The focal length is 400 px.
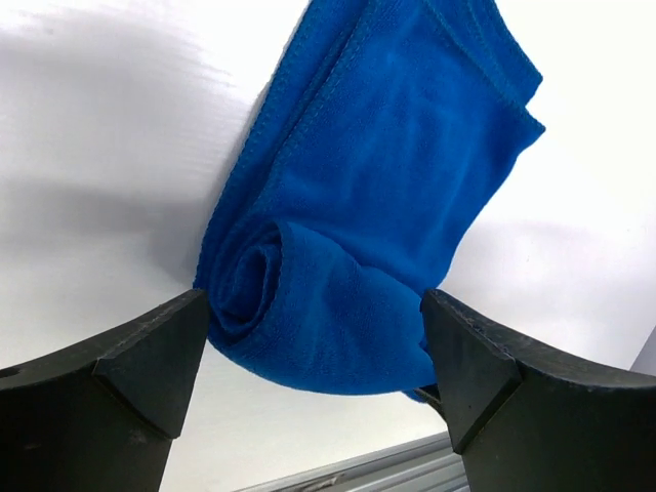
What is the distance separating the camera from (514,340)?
92 mm

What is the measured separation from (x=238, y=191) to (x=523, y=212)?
23.6 centimetres

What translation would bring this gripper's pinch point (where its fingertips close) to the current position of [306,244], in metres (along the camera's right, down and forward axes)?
(-0.004, -0.019, 0.021)

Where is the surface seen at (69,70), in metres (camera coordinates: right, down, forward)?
(-0.091, -0.063, 0.138)

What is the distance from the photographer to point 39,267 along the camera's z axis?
0.16 metres

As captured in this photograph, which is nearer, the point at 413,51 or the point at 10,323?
the point at 10,323

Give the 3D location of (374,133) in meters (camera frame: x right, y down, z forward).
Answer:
(0.023, -0.061, 0.208)

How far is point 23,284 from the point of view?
15.8cm

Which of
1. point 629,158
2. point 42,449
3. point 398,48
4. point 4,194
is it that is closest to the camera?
point 42,449

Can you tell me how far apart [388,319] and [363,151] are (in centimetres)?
8.7

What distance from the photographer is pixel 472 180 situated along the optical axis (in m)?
0.26

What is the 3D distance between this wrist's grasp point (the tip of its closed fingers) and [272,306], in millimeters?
21

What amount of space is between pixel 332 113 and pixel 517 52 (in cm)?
13.1

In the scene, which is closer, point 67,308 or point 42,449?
point 42,449

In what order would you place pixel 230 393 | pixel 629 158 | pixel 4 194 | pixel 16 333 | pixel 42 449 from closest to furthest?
pixel 42 449
pixel 4 194
pixel 16 333
pixel 230 393
pixel 629 158

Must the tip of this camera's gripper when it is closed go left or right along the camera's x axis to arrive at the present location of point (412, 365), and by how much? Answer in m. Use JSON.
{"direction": "right", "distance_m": 0.046}

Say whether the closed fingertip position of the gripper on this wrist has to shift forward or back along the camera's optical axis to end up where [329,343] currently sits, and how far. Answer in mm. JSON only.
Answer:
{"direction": "forward", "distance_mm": 27}

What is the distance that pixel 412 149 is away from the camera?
0.23 m

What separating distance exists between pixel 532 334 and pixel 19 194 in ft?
1.42

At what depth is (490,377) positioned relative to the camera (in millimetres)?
88

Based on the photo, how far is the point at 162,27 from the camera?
147mm

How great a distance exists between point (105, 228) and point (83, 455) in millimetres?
113

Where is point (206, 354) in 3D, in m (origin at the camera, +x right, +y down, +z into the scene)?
(-0.067, 0.055, 0.216)

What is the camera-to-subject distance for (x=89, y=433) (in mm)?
76

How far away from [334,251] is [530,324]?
0.30m

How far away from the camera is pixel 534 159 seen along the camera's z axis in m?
0.30

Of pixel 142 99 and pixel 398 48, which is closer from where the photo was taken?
pixel 142 99
